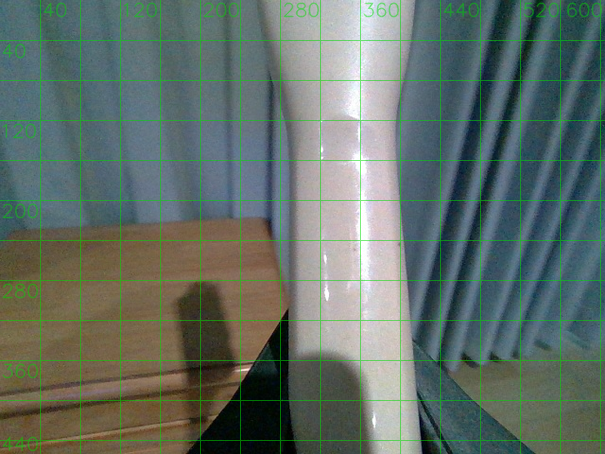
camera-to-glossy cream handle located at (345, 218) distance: 7.1 cm
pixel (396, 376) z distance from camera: 6.6 cm
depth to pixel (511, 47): 67.1 cm
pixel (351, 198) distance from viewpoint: 7.2 cm
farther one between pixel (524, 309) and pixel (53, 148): Pixel (524, 309)
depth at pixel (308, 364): 6.6 cm
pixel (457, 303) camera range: 100.1 cm
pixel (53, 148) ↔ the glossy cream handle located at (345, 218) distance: 75.1 cm
